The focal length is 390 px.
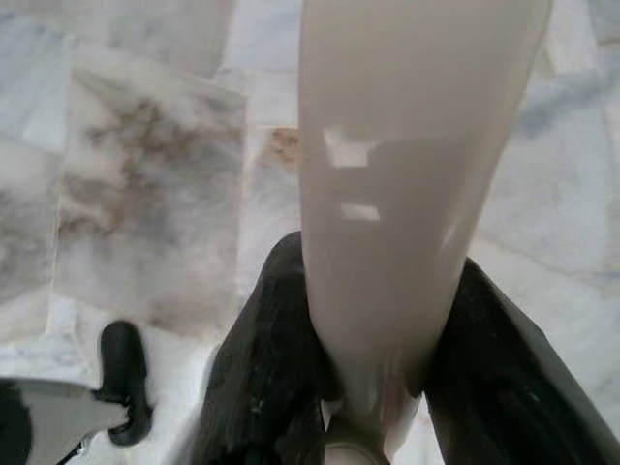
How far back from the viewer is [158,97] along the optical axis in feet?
2.238

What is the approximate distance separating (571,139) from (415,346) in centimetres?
78.0

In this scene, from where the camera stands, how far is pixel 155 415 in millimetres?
648

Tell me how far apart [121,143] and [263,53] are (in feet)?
0.961

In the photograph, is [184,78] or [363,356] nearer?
[363,356]

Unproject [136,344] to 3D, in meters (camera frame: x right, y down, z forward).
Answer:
(-0.246, 0.164, 0.552)

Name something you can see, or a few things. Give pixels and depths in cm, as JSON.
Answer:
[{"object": "wider pale handle", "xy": [407, 174], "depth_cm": 6.0}]

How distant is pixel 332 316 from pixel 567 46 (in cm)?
84.3

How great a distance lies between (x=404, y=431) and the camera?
79 mm

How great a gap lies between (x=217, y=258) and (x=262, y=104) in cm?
27.6

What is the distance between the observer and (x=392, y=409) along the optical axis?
0.069 meters

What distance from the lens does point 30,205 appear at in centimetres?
67.2

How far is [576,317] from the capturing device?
0.667 metres

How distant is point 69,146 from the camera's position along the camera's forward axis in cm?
67.7

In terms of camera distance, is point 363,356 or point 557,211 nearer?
point 363,356

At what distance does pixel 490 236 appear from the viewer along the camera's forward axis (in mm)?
676

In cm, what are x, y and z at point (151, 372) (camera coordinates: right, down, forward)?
(-26.5, 24.1, 65.2)
